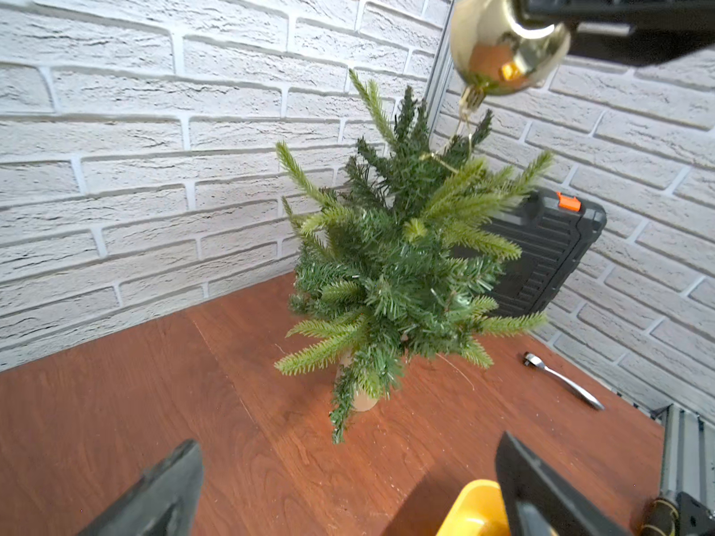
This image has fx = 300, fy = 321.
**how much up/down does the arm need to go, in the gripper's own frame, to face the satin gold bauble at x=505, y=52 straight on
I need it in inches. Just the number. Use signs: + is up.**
4.5

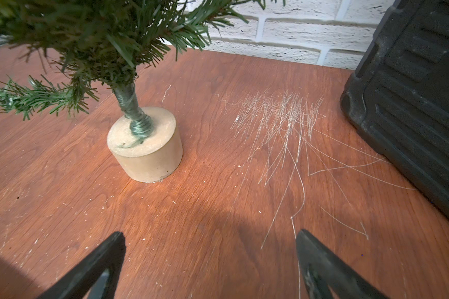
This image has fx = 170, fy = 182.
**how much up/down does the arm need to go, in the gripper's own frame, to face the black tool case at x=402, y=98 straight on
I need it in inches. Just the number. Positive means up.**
1.9

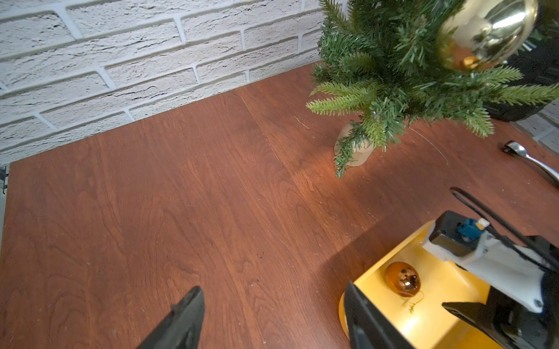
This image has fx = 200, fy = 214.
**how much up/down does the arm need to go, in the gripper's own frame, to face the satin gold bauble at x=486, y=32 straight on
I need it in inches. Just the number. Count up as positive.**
4.5

